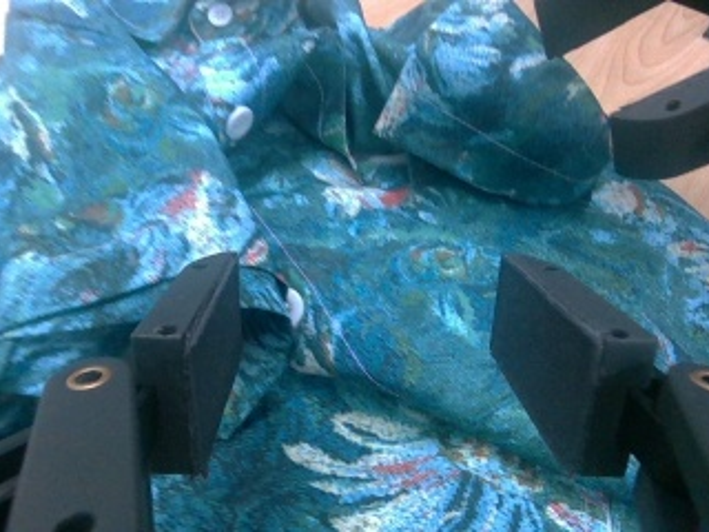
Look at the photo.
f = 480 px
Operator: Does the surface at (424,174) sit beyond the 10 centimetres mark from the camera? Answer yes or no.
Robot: yes
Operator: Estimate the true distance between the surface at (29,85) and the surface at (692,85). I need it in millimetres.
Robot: 179 millimetres
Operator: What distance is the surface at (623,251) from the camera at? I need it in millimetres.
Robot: 179 millimetres
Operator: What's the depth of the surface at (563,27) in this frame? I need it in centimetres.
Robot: 15.4 centimetres
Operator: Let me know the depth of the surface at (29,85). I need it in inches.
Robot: 5.6 inches
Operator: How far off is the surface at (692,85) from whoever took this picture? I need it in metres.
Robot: 0.110 metres
